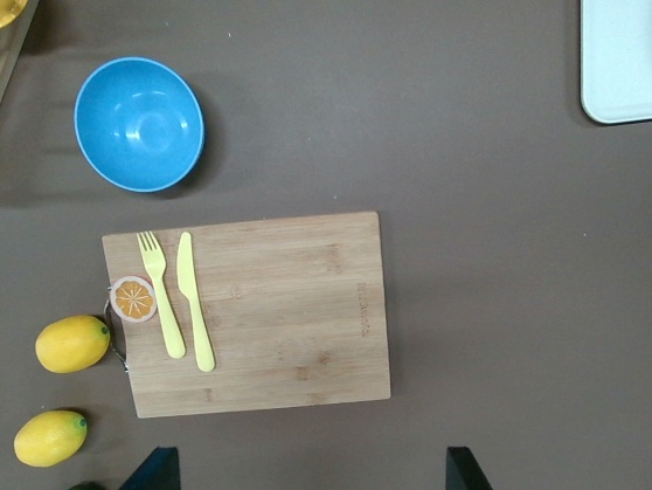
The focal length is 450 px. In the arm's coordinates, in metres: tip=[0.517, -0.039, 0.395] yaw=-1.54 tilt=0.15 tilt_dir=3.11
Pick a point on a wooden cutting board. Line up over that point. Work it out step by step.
Wooden cutting board: at (290, 287)
Going straight down, the gripper lands at: (336, 260)
Error right in the image ≈ -0.057 m
Error up in the image ≈ -0.030 m
Image right, in the arm's axes = (cos(yaw), sin(yaw)) = (cos(-1.54), sin(-1.54)) = (0.031, -1.000)
Image up, in the arm's axes = (-sin(yaw), cos(yaw)) = (1.000, 0.031)
Move = error right × image right + error up × image up = -0.057 × (0.031, -1.000) + (-0.030) × (1.000, 0.031) = (-0.032, 0.056) m
Target = tip + move = (0.517, -0.039) + (-0.032, 0.056) = (0.485, 0.017) m
Length of the move = √((-0.032)² + 0.056²) = 0.064 m
Already lined up (within 0.02 m)? 0.064 ≥ 0.02, so no
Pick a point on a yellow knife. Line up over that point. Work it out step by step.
Yellow knife: at (187, 275)
Going straight down, the gripper lands at: (336, 260)
Error right in the image ≈ -0.179 m
Error up in the image ≈ -0.012 m
Image right, in the arm's axes = (cos(yaw), sin(yaw)) = (cos(-1.54), sin(-1.54)) = (0.031, -1.000)
Image up, in the arm's axes = (-sin(yaw), cos(yaw)) = (1.000, 0.031)
Move = error right × image right + error up × image up = -0.179 × (0.031, -1.000) + (-0.012) × (1.000, 0.031) = (-0.018, 0.179) m
Target = tip + move = (0.517, -0.039) + (-0.018, 0.179) = (0.499, 0.140) m
Length of the move = √((-0.018)² + 0.179²) = 0.180 m
Already lined up (within 0.02 m)? 0.180 ≥ 0.02, so no
